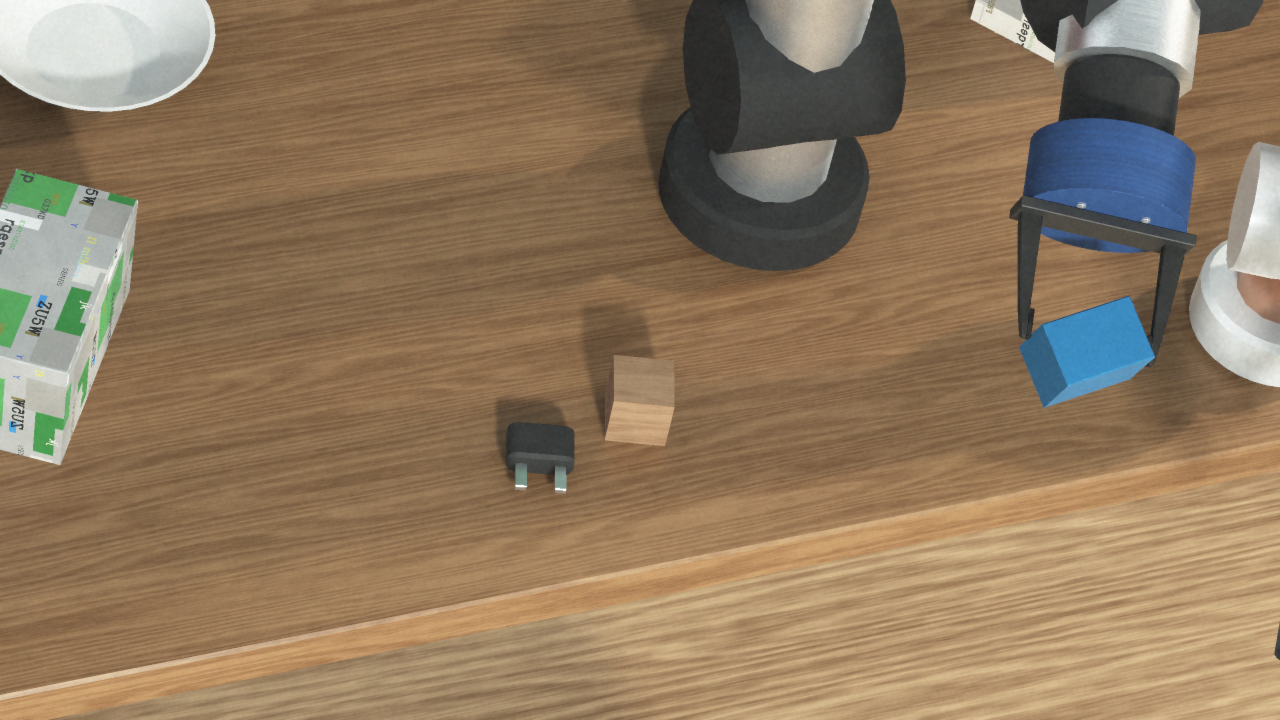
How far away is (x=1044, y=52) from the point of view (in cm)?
260.2

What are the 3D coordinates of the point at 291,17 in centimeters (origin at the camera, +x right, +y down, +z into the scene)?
(-21.1, -20.7, 252.6)

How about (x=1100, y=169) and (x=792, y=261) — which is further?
(x=792, y=261)

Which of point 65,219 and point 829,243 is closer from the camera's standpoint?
point 65,219

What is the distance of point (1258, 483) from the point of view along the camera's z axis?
322.5cm

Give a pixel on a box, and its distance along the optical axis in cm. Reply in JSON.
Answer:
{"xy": [57, 304], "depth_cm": 224.5}

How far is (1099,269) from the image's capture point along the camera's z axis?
8.175 feet

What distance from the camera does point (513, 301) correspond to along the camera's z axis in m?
2.402

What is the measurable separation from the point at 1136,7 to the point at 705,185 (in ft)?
1.342

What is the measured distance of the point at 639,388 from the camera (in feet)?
7.634

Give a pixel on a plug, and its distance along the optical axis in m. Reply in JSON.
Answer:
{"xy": [540, 452], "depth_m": 2.308}

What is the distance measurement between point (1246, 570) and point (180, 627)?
3.887 ft

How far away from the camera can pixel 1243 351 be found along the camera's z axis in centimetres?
243.3

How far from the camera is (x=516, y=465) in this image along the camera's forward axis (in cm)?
230.8

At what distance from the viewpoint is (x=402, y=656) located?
2988 millimetres

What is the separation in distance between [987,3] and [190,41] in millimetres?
501

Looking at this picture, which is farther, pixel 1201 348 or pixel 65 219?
pixel 1201 348

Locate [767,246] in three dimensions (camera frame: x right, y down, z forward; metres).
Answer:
(0.074, -0.066, 2.428)

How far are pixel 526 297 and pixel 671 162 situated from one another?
124mm
